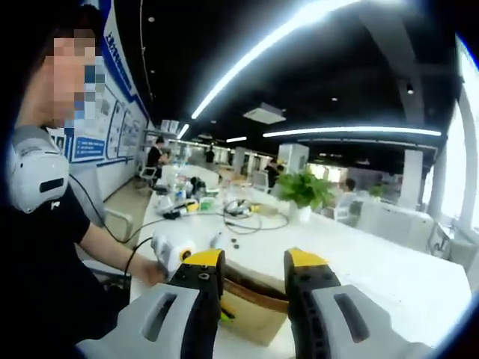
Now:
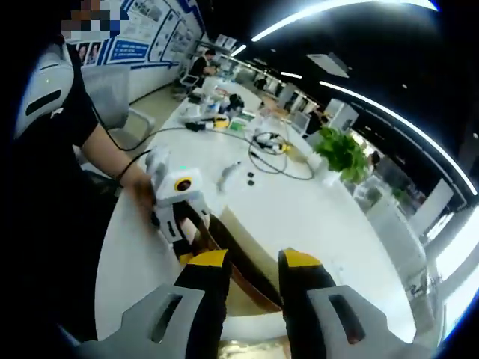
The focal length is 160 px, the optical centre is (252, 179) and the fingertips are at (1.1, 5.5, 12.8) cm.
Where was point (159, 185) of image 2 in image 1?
[168, 260]
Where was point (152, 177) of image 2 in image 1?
[159, 257]
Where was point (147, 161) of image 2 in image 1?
[153, 244]
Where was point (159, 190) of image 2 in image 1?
[169, 263]
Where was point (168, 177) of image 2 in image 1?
[173, 251]
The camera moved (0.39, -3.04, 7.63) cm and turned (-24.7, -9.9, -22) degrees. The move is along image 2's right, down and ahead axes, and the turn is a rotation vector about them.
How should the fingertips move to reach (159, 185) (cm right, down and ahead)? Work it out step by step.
Same point in image 1: (168, 260)
Lens distortion: too large to triangulate
Estimated depth ≈ 18.6 cm
Right of the camera ≈ -12.3 cm
Down from the camera ≈ 0.9 cm
Offset = (right, down, depth) − fingertips = (-12.3, 0.9, 18.6) − (1.1, 5.5, 12.8) = (-13.4, -4.6, 5.8) cm
Would closing now pinch that exact spot? no
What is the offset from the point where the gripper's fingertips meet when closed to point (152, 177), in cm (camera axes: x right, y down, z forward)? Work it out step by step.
Same point in image 1: (159, 257)
Lens distortion: too large to triangulate
Estimated depth ≈ 19.7 cm
Right of the camera ≈ -14.4 cm
Down from the camera ≈ -0.2 cm
Offset = (right, down, depth) − fingertips = (-14.4, -0.2, 19.7) − (1.1, 5.5, 12.8) = (-15.5, -5.7, 6.9) cm
Would closing now pinch that exact spot? no
